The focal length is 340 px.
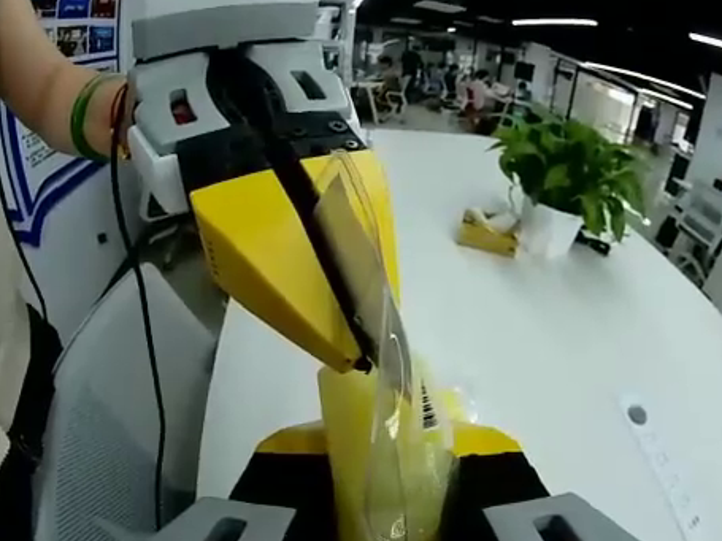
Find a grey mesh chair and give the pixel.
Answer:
[102,438]

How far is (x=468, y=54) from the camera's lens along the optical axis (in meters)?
4.989

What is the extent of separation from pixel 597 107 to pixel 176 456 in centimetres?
657.0

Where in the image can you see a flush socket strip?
(665,465)

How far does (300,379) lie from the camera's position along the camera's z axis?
1.381ft

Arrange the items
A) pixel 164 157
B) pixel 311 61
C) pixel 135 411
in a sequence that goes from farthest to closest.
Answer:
pixel 135 411, pixel 311 61, pixel 164 157

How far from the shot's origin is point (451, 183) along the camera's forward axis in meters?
1.040

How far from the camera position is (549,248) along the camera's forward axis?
0.660 metres

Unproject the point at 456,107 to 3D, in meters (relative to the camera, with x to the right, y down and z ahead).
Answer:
(1.597, -2.848, 5.146)

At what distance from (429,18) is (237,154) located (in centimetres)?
656.4

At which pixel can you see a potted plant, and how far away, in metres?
(570,178), 0.533 metres

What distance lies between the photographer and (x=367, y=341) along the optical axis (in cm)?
6.3

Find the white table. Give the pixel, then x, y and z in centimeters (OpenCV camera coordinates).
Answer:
[564, 359], at (31.7, 14.1, 44.4)

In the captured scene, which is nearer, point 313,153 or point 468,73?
point 313,153

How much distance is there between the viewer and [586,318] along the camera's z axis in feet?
1.706

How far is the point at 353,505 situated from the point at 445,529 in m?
0.024

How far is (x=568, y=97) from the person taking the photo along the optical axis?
177.70 inches

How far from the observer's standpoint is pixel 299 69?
0.107m

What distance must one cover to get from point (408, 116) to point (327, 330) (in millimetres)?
5587

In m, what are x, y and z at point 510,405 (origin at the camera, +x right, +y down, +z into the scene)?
(0.193, 0.178, 0.384)

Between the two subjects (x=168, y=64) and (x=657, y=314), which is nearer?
(x=168, y=64)
